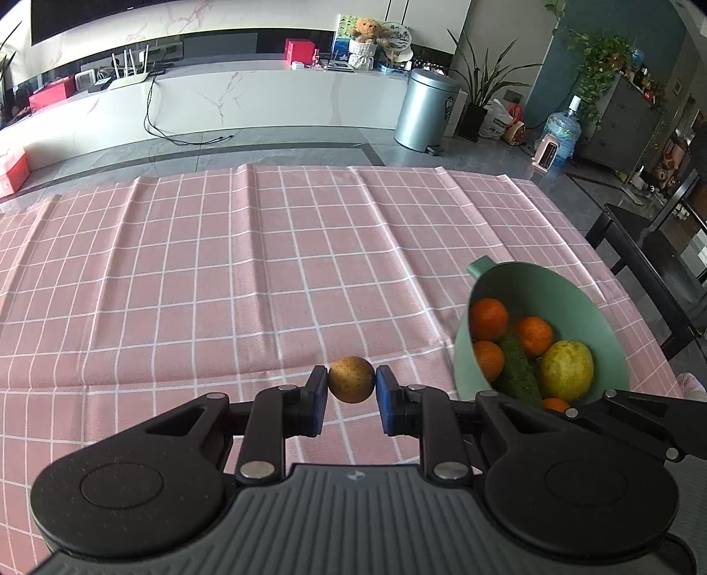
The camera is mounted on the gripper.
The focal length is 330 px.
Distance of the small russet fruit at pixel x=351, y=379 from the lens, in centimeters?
Roughly 14 cm from the viewpoint.

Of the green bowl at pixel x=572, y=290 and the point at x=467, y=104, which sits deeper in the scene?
The point at x=467, y=104 is farther.

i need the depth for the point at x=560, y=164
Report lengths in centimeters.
Its depth is about 196 cm.

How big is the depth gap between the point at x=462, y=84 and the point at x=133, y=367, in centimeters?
About 143 cm further away.

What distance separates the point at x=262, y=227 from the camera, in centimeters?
I'd estimate 38 cm.

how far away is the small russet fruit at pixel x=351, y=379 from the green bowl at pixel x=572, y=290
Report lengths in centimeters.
Roughly 29 cm in a straight line.

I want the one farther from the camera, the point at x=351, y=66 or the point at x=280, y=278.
The point at x=351, y=66 lies farther out.

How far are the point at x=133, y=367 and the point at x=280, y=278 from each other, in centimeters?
Roughly 17 cm in a straight line.

